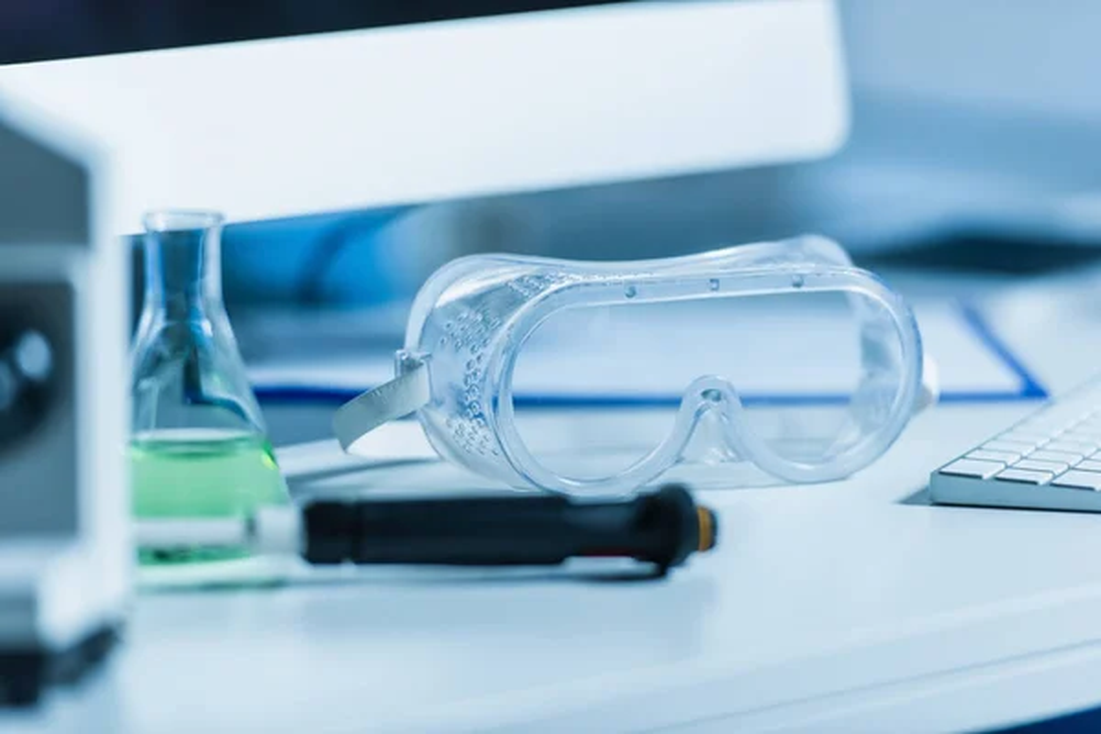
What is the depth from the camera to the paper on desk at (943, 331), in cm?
133.2
